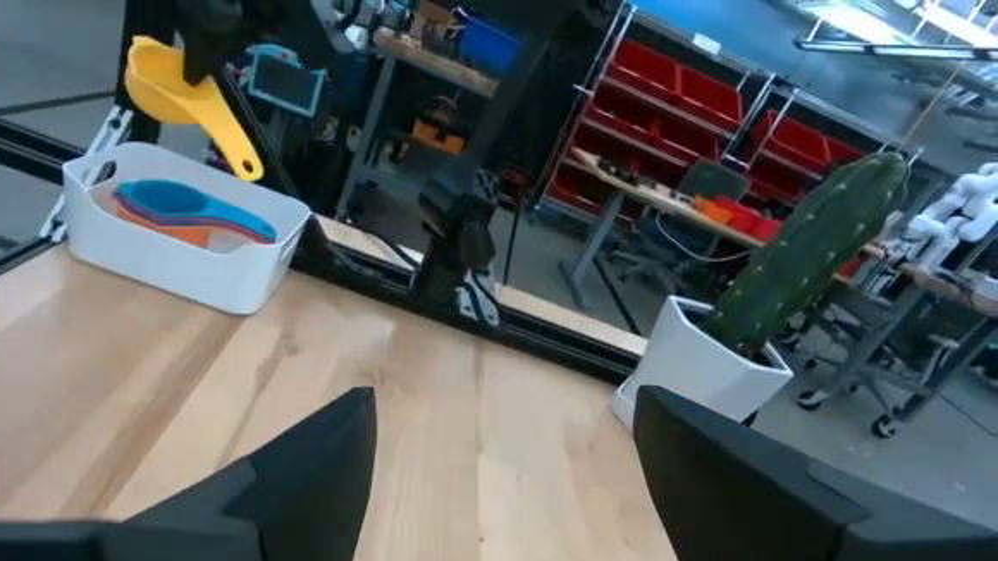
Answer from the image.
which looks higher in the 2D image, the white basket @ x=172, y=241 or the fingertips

The white basket @ x=172, y=241.

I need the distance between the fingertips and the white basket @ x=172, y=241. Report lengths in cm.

43.6 centimeters.

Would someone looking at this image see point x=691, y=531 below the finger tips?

Yes.

